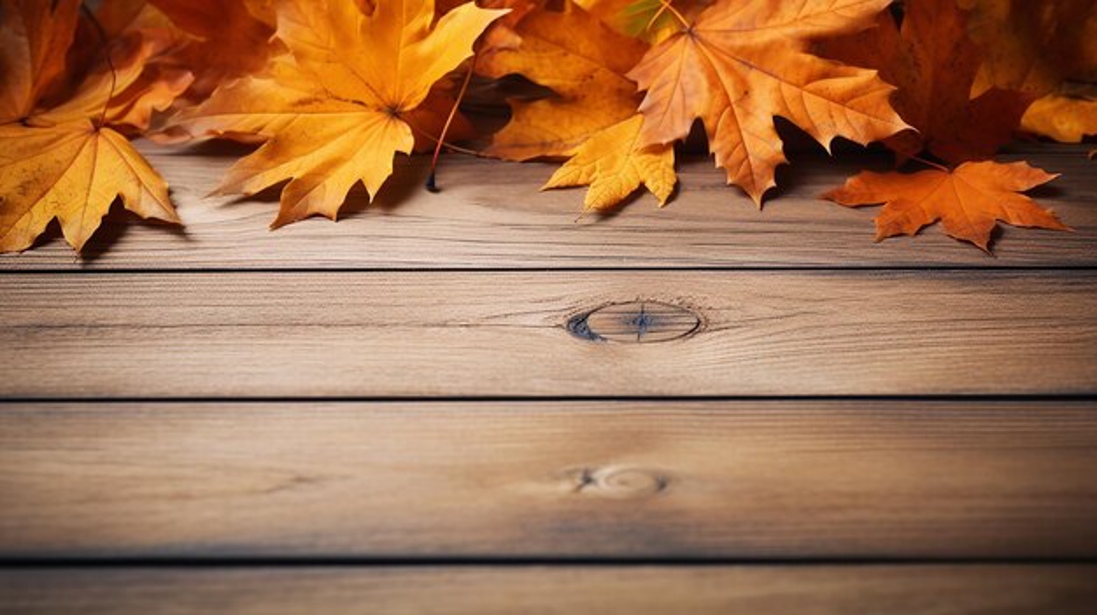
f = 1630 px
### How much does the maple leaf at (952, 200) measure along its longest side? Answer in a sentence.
At its longest, the maple leaf at (952, 200) measures roughly 77 millimetres.

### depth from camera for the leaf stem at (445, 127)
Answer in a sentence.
In camera coordinates, the leaf stem at (445, 127) has a depth of 525 millimetres.

